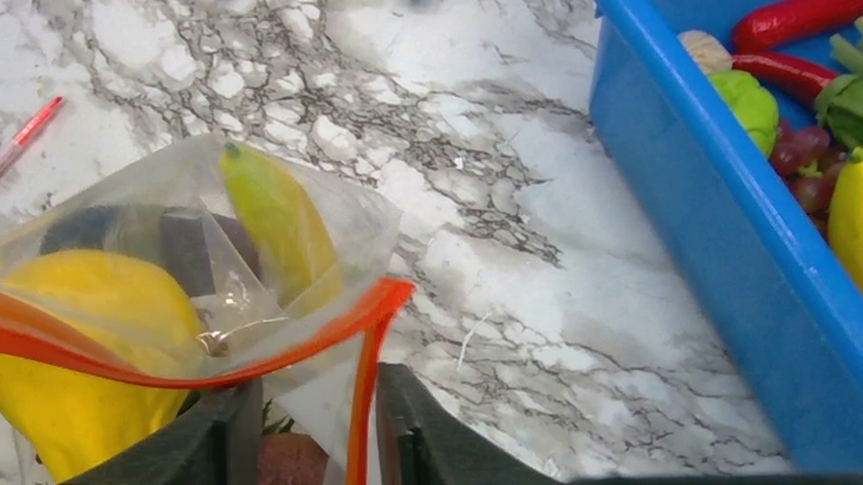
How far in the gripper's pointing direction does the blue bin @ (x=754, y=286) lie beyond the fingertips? 9.2 centimeters
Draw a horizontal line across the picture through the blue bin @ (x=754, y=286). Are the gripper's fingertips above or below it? below
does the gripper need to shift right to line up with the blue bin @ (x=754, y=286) yes
